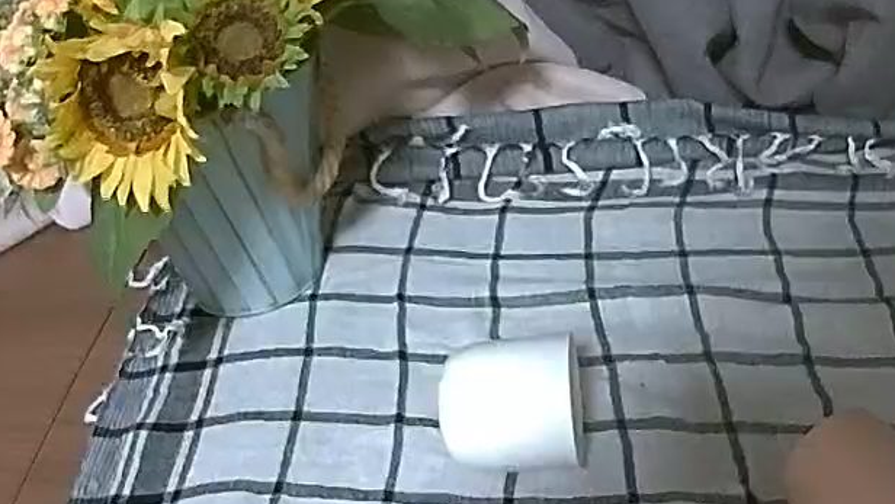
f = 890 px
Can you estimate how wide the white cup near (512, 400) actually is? A grasp on the white cup near (512, 400) requires a jaw opening of about 7.0 cm.
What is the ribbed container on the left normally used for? It is normally used for holding flowers or plants.
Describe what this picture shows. A white cup lies on its side on a checked, fringed cloth, near a blue-grey bucket of sunflowers and other flowers, with crumpled fabric behind and a wooden surface on the left.
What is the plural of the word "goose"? The plural of "goose" is "geese".
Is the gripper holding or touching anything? Nothing that can be seen.
